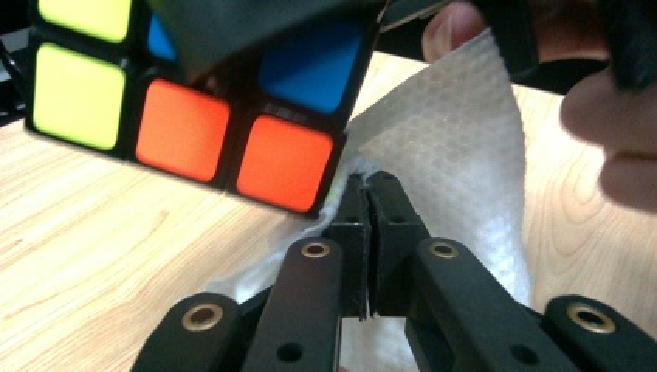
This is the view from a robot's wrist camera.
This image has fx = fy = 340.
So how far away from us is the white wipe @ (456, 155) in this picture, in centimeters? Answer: 11.2 cm
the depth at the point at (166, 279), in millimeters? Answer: 194 mm
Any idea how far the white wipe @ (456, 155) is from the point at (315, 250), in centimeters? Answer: 5.8 cm
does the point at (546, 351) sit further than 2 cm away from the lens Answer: yep
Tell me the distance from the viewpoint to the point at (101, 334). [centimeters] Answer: 17.2 cm
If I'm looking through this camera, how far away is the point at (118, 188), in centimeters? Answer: 25.6 cm
